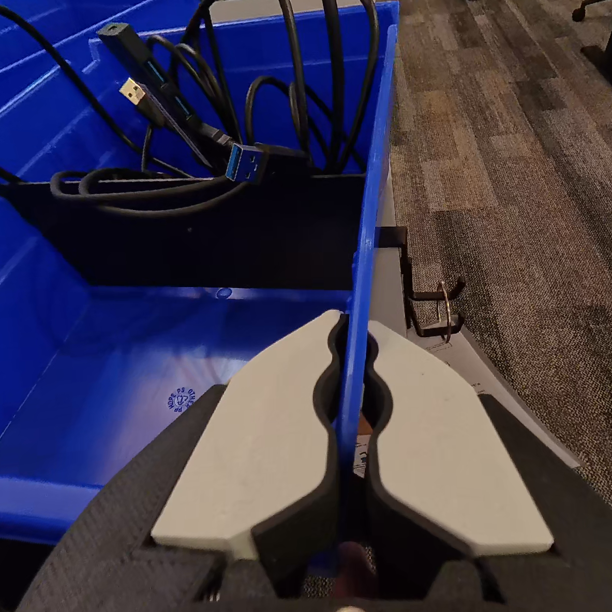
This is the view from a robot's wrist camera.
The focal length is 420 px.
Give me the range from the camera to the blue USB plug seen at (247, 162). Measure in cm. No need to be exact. Approximately 19 cm
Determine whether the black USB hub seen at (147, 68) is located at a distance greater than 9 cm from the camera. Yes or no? Yes
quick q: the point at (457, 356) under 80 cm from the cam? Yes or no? Yes
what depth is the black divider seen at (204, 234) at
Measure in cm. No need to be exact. Approximately 24 cm
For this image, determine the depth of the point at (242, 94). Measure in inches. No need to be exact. Approximately 13 in
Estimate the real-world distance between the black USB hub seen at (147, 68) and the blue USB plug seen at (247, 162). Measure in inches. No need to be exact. Approximately 3 in
